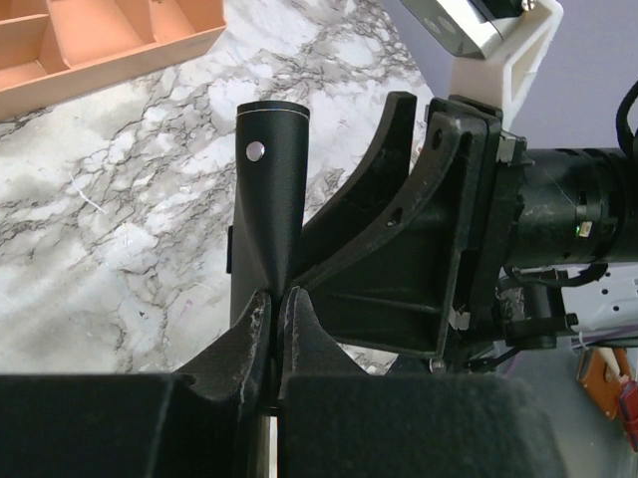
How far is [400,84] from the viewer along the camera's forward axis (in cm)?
65.5

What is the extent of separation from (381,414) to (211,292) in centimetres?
34.7

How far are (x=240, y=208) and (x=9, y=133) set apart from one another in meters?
0.25

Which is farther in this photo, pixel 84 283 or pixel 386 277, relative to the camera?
pixel 84 283

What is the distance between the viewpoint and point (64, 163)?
1.030 feet

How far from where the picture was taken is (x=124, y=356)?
1.001 ft

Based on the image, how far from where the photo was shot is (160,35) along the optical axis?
15.59 inches

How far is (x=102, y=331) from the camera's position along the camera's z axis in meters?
0.30

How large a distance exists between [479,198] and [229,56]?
370 millimetres

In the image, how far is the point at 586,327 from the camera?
43.8cm

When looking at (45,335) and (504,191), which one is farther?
(45,335)

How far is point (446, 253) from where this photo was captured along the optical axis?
0.560 feet

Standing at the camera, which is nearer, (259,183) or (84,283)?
(259,183)

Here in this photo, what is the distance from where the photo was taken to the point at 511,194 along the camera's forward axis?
0.544 feet

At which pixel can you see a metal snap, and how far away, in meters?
(255,151), 0.139 meters

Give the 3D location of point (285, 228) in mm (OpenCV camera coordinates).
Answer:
(-11, -3, 140)

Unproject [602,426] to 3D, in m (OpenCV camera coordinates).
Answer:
(0.504, 0.334, 0.773)

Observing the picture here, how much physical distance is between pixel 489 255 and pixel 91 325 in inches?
10.44
